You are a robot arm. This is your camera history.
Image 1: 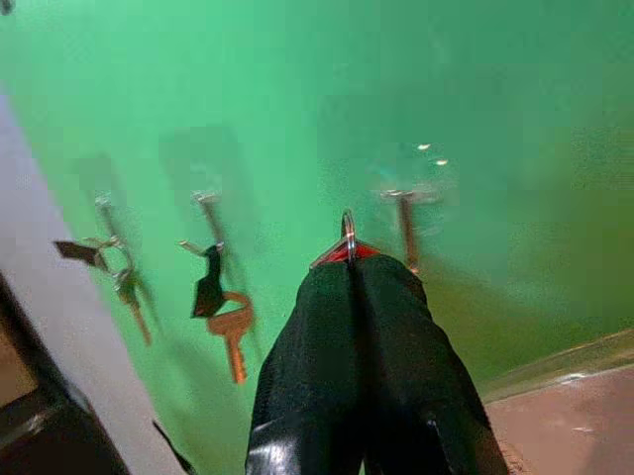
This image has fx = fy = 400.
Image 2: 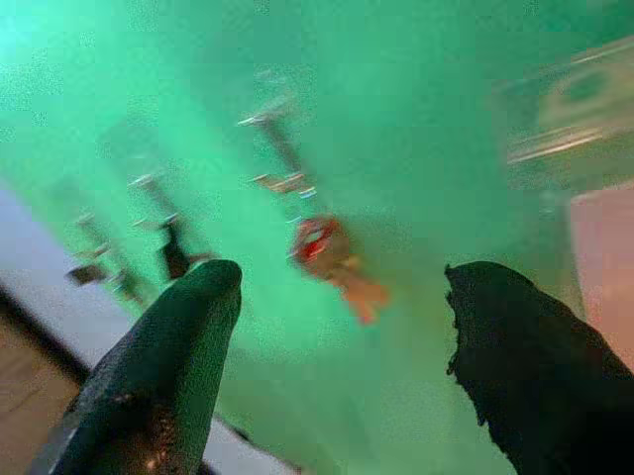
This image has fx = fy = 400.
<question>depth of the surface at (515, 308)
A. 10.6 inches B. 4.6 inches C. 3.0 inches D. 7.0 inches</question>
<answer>C</answer>
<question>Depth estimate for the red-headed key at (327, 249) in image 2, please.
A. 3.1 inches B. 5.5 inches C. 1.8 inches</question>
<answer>B</answer>
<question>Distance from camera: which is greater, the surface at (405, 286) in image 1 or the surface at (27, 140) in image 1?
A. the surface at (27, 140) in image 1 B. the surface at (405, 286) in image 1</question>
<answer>A</answer>
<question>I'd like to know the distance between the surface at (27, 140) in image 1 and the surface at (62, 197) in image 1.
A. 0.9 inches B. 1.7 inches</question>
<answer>B</answer>
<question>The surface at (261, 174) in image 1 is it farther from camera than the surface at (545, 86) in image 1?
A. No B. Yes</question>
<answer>B</answer>
